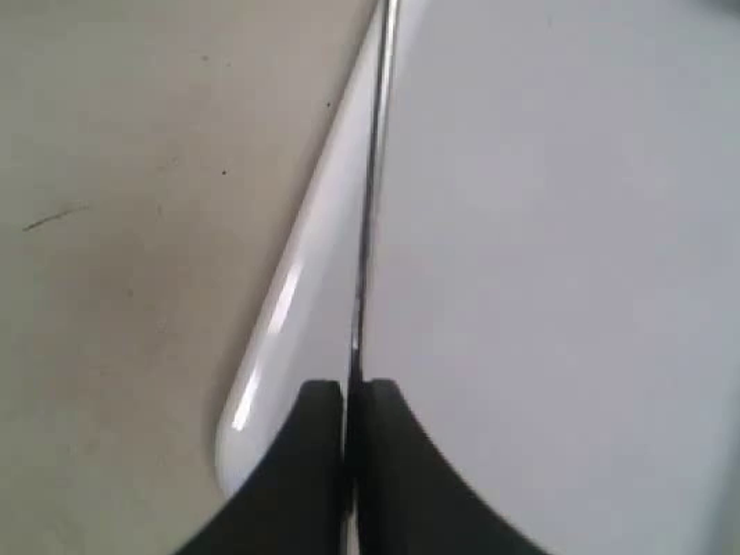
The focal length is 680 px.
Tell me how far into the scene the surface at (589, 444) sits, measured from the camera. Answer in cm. Approximately 21.7 centimeters.
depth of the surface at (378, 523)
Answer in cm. Approximately 8.0 centimeters.
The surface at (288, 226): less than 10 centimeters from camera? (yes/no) No.
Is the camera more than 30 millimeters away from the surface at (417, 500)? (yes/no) Yes.
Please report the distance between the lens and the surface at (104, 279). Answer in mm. Approximately 361 millimeters.
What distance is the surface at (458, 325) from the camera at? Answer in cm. Approximately 24.8 centimeters.
